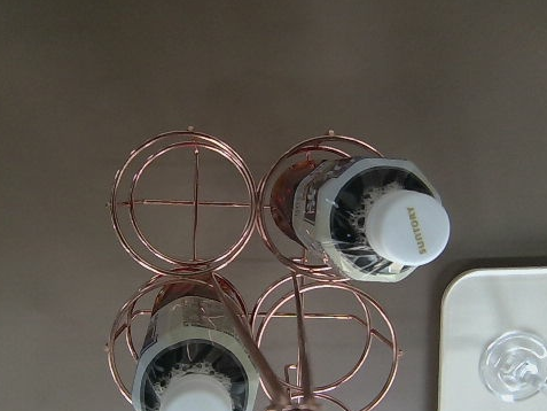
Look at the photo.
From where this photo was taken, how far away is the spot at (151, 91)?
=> 0.469 meters
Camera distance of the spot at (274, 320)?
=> 0.504 meters
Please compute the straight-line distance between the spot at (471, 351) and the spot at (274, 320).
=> 0.192 meters
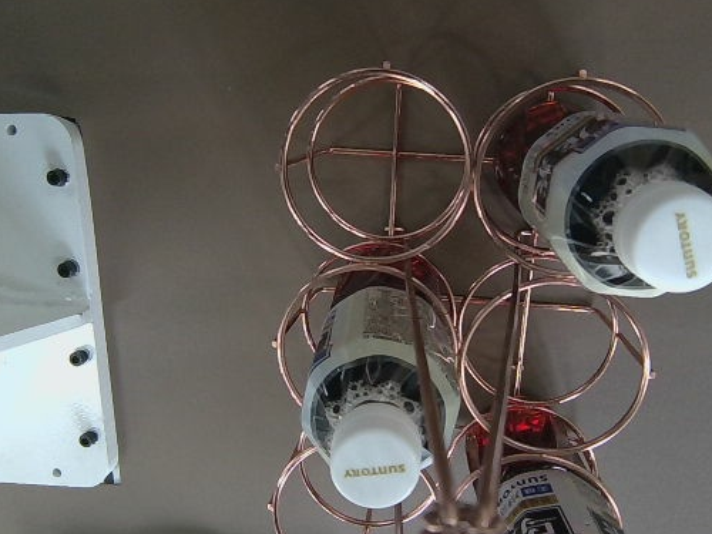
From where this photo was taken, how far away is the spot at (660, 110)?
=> 0.378 meters
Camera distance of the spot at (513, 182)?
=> 0.355 meters
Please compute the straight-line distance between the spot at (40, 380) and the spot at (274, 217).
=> 0.204 meters
